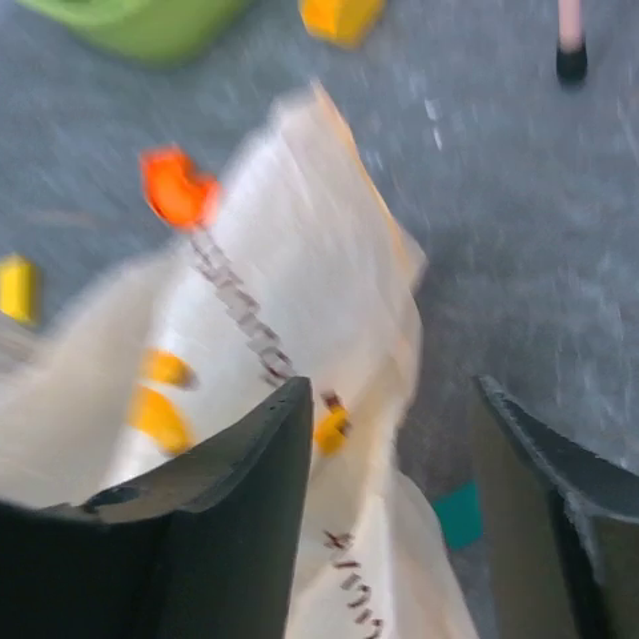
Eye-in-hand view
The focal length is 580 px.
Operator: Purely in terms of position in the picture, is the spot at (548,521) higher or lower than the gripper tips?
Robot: lower
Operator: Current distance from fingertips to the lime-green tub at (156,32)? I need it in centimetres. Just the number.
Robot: 41.8
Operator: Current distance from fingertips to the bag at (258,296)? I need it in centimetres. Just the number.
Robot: 7.1
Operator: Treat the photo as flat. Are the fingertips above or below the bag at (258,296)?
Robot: below
